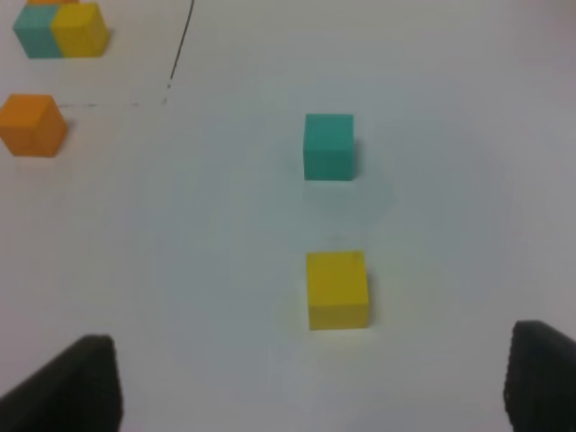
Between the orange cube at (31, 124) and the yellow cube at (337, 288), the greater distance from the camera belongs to the orange cube.
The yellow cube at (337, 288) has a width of 3.9 centimeters.
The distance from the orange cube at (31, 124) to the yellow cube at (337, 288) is 29.3 centimeters.
